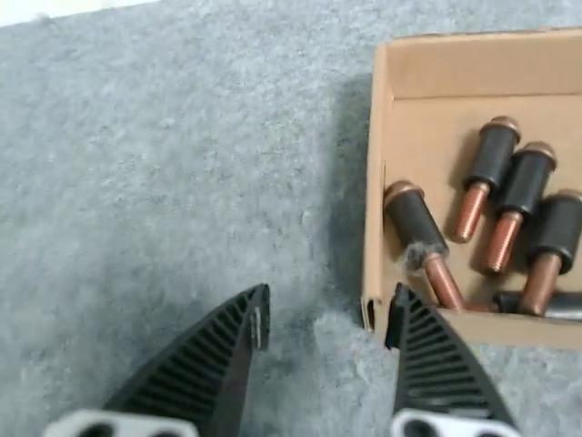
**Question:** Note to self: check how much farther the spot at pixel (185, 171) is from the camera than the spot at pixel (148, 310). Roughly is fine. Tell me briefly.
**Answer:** Estimated 5 cm.

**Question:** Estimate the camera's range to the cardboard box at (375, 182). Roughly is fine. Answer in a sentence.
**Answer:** Its depth is about 17 cm.

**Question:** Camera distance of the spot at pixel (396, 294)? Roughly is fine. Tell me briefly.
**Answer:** Somewhere near 12 cm.

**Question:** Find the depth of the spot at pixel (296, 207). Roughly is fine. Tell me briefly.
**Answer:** Somewhere near 22 cm.

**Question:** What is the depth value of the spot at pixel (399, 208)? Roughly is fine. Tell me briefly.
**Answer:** 19 cm or so.

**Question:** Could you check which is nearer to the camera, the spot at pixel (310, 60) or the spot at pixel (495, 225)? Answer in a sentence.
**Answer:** It's the spot at pixel (495, 225).

